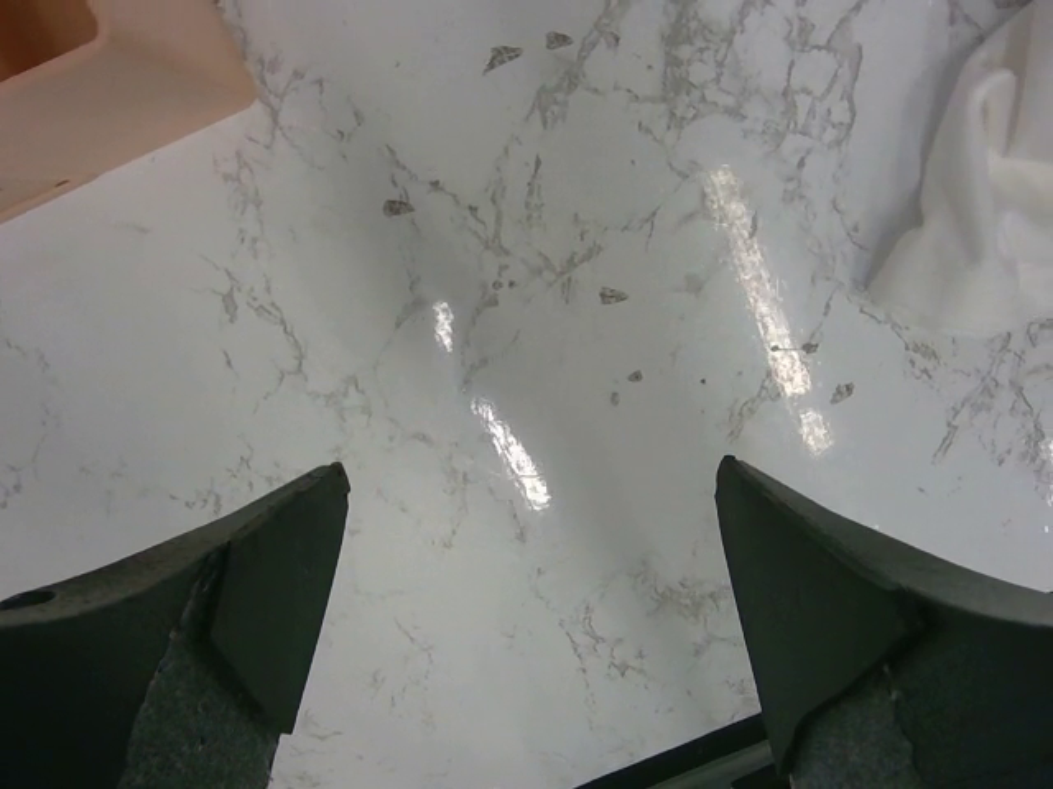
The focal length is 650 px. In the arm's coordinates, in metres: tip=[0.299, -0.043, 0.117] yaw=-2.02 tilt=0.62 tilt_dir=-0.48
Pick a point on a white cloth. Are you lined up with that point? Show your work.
White cloth: at (971, 272)
Going straight down, the gripper lands at: (526, 375)
Offset right in the picture ≈ 0.156 m
Offset up in the picture ≈ 0.040 m
Picture right, in the arm's axes = (cos(yaw), sin(yaw)) = (cos(-2.02), sin(-2.02)) = (-0.434, -0.901)
Picture up, in the arm's axes = (-sin(yaw), cos(yaw)) = (0.901, -0.434)
Move = offset right * picture right + offset up * picture up = 0.156 * (-0.434, -0.901) + 0.040 * (0.901, -0.434) = (-0.032, -0.158) m
Goal = tip + move = (0.299, -0.043) + (-0.032, -0.158) = (0.267, -0.201) m
Length of the move = sqrt((-0.032)^2 + (-0.158)^2) = 0.161 m
Lined up (within 0.02 m)? 0.161 >= 0.02, so no
